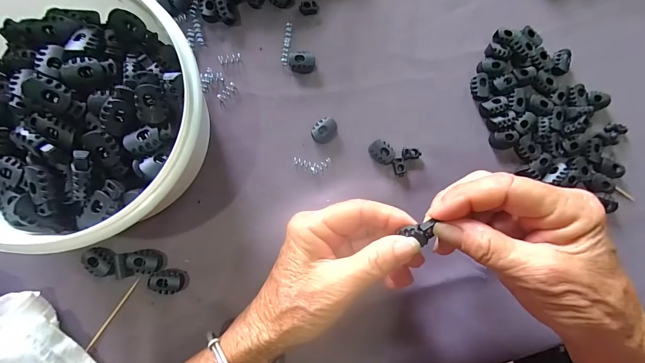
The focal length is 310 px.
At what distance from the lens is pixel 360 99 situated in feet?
0.873

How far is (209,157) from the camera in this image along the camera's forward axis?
248 mm

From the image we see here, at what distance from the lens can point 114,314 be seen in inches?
9.27

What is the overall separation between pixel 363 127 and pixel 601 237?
0.557 ft

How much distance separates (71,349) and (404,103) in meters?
0.313

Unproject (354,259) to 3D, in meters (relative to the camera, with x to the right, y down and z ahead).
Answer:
(0.020, 0.048, 0.193)

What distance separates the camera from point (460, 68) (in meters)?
0.278

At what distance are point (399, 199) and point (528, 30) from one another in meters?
0.191

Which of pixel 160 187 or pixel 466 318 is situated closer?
pixel 160 187

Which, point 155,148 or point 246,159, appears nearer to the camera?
point 155,148

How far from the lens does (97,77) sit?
18.4cm

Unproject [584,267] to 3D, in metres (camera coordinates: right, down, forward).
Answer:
(0.133, 0.044, 0.157)

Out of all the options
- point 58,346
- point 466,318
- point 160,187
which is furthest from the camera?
point 466,318

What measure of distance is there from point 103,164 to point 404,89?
231 mm

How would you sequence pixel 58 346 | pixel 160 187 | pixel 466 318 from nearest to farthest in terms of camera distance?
pixel 160 187
pixel 58 346
pixel 466 318

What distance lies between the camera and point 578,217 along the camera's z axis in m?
0.161

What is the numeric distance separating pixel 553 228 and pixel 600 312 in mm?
46

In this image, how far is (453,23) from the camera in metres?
0.282

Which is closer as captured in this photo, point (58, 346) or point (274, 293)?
point (274, 293)

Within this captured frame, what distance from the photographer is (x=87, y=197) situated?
0.587 feet

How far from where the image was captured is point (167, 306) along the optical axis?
9.47 inches

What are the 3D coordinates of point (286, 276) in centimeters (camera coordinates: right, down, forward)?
(-2.2, 5.9, 19.5)

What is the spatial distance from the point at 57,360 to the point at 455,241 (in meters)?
0.273
